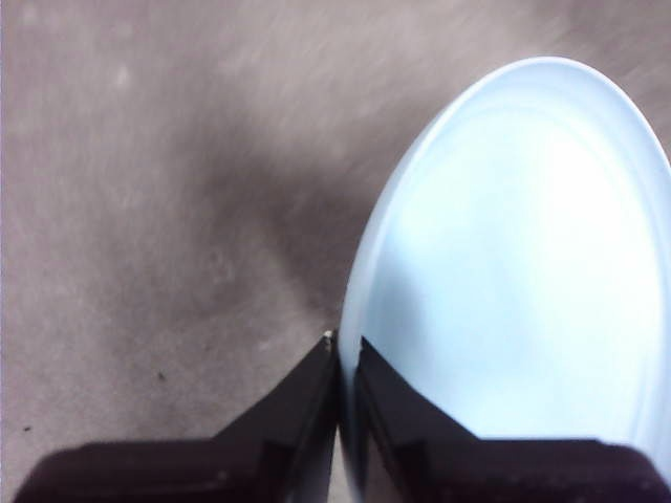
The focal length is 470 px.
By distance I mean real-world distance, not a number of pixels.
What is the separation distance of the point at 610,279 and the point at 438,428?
0.17m

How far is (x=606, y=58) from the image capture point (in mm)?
343

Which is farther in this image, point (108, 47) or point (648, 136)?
point (108, 47)

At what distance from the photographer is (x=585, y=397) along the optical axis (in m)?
0.21

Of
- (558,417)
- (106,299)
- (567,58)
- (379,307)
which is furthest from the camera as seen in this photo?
(567,58)

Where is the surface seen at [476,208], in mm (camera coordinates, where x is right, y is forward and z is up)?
(49, 174, 16)

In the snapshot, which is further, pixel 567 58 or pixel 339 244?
pixel 567 58

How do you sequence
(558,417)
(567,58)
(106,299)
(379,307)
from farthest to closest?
(567,58), (106,299), (558,417), (379,307)

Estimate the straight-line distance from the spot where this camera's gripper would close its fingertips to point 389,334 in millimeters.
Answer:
22

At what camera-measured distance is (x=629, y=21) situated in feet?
1.16

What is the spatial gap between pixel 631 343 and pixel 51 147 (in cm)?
34.5

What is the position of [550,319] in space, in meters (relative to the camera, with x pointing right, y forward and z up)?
(0.086, 0.199, -0.028)

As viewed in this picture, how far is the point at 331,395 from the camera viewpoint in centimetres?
10.9

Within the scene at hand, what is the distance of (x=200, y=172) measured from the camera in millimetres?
301

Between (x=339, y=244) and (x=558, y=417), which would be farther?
(x=339, y=244)

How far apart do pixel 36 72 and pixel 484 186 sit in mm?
303

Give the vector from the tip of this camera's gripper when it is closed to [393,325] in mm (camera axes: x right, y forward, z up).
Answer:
(16, 18, 4)

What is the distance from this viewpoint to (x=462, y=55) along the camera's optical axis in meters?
0.34

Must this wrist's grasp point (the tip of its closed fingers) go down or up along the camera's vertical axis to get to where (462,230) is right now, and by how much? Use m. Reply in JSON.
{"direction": "up", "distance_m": 0.035}

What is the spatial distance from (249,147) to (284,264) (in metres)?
0.08

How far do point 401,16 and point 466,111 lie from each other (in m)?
0.21

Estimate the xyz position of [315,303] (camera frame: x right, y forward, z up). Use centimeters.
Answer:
(-1.7, 28.1, -3.0)

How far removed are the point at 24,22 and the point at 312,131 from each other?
8.33 inches

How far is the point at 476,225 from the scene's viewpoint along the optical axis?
0.575ft

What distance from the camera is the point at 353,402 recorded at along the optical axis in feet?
0.36

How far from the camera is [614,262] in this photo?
0.727 ft

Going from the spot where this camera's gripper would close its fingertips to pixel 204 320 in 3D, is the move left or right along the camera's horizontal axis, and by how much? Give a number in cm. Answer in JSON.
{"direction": "left", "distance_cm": 8.0}
